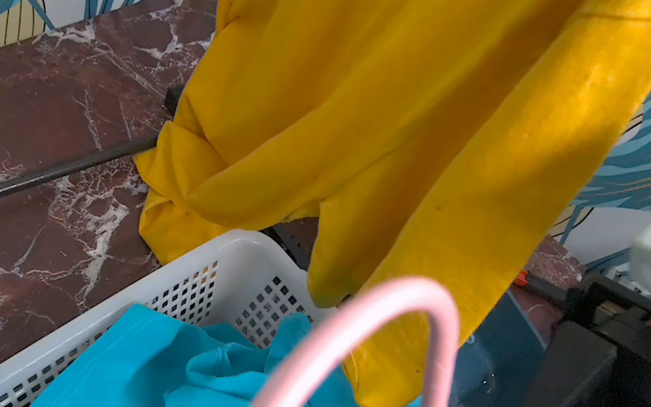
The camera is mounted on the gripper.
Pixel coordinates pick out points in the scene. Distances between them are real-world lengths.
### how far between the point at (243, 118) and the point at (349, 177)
16.0cm

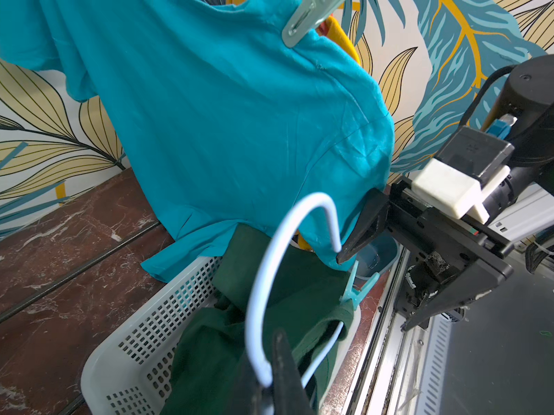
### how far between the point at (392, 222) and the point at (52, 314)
56.7cm

